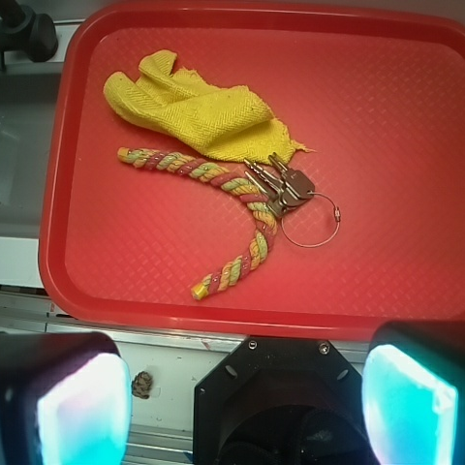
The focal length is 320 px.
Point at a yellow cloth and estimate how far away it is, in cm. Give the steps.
Location: (201, 108)
Opposite edges: (117, 71), (294, 153)
Size in the image = √((294 - 117)² + (153 - 71)²) = 195 px
Real size ≈ 16.8 cm
Distance from the camera = focal length × real size / size in the image = 320 × 16.8 / 195 = 27.6 cm
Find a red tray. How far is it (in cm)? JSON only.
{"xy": [407, 145], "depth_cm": 28.3}
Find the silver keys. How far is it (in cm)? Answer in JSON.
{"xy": [287, 185], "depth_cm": 27.4}
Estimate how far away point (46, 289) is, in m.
0.274
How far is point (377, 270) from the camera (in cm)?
27.5
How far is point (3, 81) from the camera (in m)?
0.317
